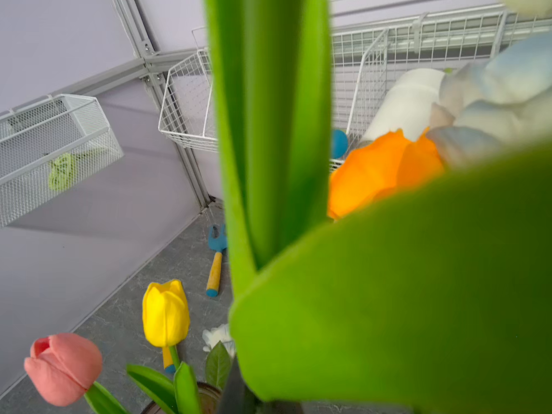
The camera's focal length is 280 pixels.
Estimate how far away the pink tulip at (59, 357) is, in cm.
18.5
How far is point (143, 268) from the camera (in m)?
0.699
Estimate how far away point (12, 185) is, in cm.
39.9
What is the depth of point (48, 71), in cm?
52.8
